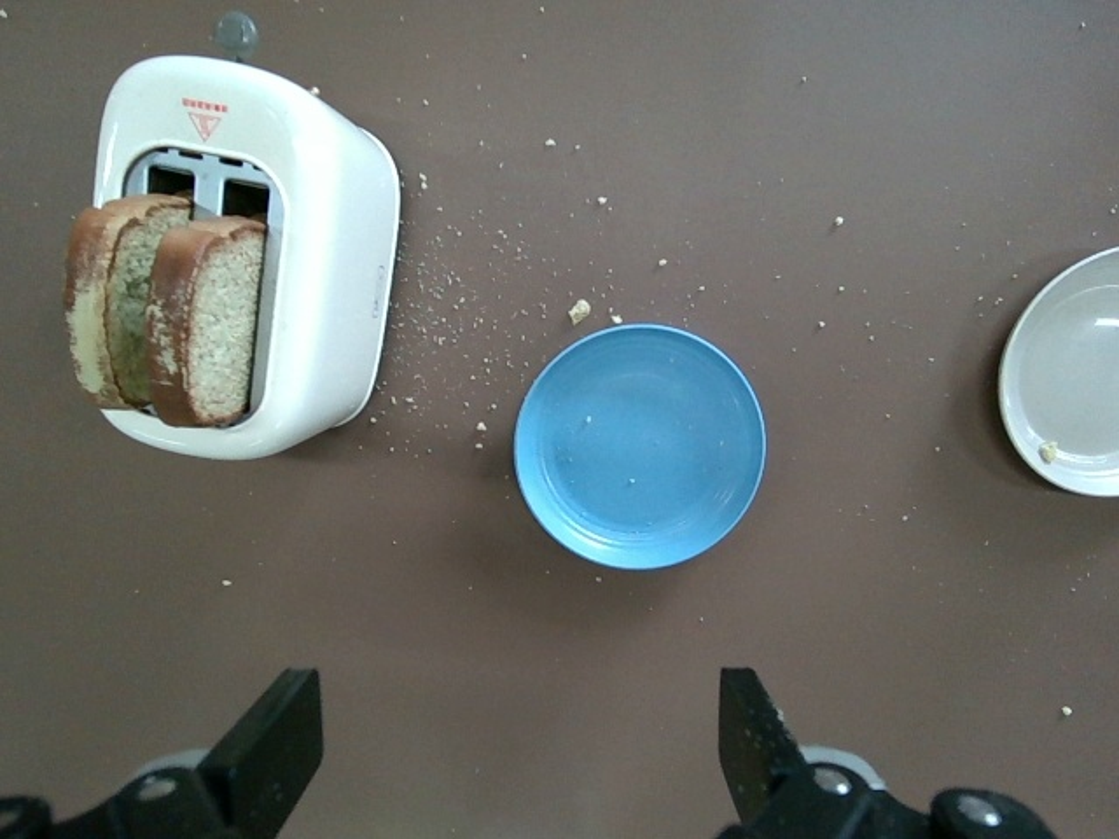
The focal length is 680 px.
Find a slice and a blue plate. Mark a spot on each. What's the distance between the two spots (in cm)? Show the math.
Slice: pixel (203, 298), depth ≈ 31.9 cm
Blue plate: pixel (639, 444), depth ≈ 55.0 cm
Offset in the image plane ≈ 24.3 cm
Depth offset = 55.0 - 31.9 = 23.1 cm
Distance = √(offset in the image plane² + depth offset²) = √(24.3² + 23.1²) = 33.5 cm
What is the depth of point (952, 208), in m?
0.519
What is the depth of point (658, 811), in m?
0.624
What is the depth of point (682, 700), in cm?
60.1
